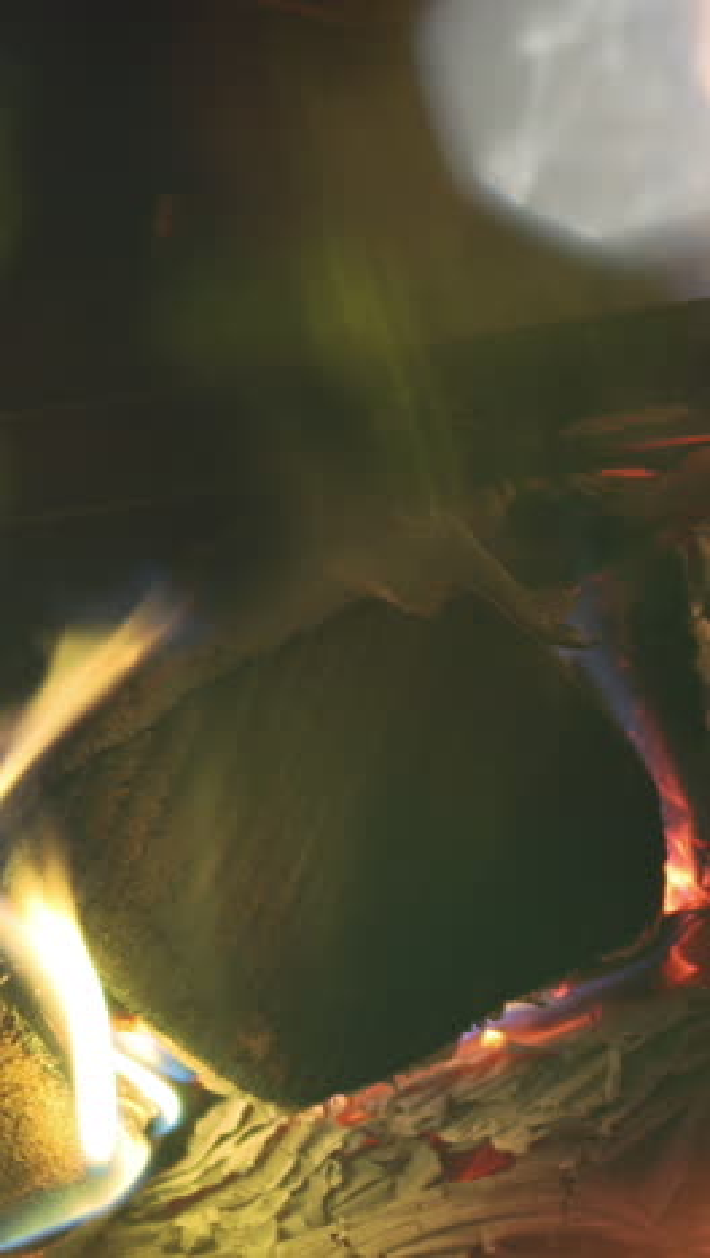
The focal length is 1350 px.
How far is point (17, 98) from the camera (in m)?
0.246
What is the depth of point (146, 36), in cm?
24.3
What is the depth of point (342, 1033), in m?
0.285
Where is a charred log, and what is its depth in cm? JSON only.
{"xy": [359, 848], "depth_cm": 28.1}
